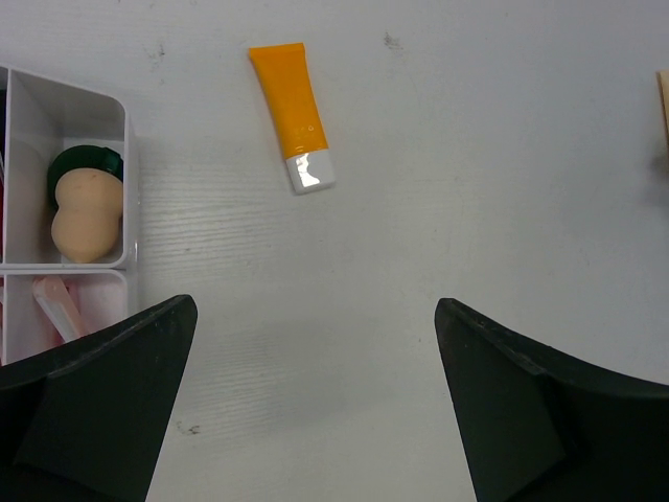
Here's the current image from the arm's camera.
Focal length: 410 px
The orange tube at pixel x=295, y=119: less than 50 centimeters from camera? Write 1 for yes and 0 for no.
1
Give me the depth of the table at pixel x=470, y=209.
38.0 centimeters
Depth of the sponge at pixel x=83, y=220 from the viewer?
21.8 centimeters
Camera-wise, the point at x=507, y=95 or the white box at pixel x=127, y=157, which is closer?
the white box at pixel x=127, y=157
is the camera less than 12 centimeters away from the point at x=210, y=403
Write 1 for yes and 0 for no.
0
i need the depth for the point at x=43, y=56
26.7 centimeters
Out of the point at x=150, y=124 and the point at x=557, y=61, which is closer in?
the point at x=150, y=124
